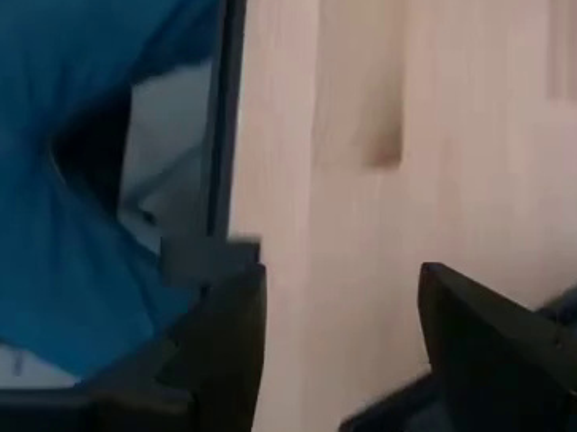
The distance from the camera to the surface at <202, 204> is 30 cm.
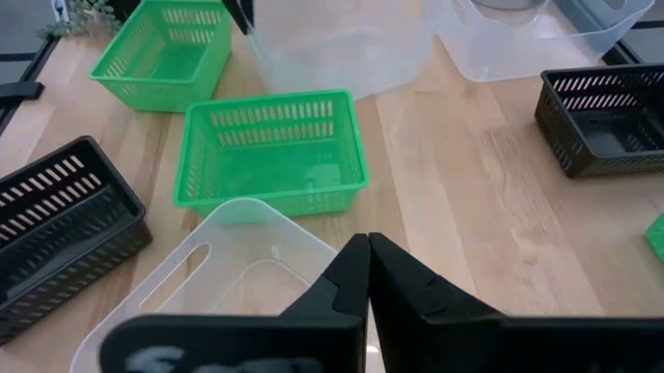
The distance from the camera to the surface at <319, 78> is 41 cm.
